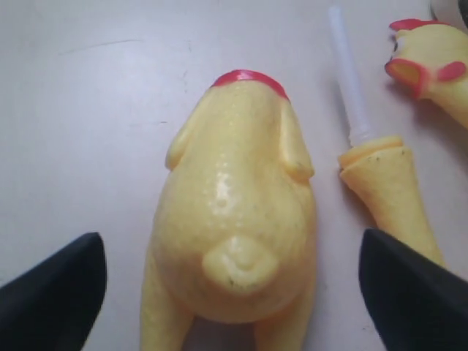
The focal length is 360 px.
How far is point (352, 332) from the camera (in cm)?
19.1
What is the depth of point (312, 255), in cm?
15.5
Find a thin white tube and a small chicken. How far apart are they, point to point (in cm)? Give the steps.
Thin white tube: pixel (361, 133), depth ≈ 21.6 cm
Small chicken: pixel (231, 254), depth ≈ 12.8 cm
Offset in the image plane ≈ 9.2 cm
Depth offset = 21.6 − 12.8 = 8.8 cm
Distance = √(offset in the image plane² + depth offset²) = √(9.2² + 8.8²) = 12.7 cm
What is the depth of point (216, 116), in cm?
16.6
